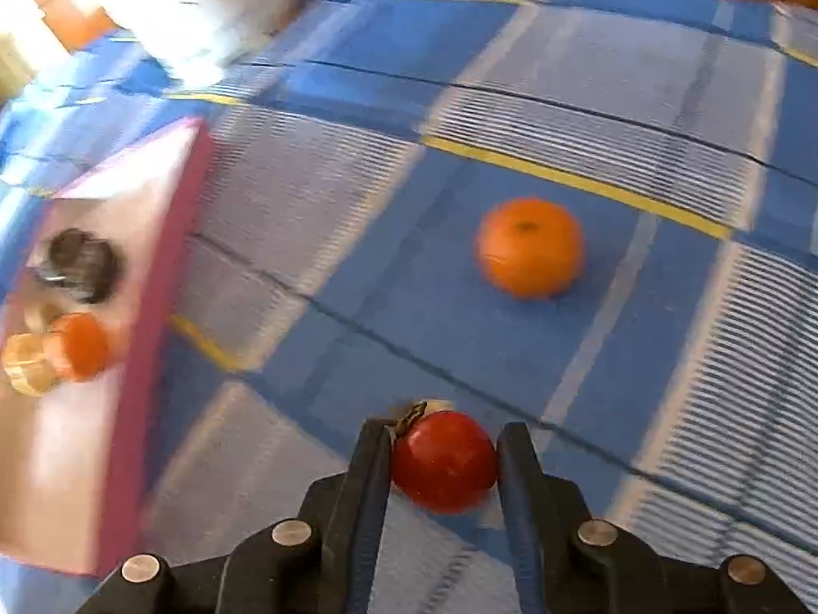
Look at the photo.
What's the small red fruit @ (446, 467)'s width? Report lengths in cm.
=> 2.4 cm
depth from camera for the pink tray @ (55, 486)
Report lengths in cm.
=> 22.4 cm
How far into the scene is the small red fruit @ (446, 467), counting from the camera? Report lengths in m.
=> 0.106 m
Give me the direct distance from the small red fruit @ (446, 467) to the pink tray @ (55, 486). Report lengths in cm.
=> 27.5 cm
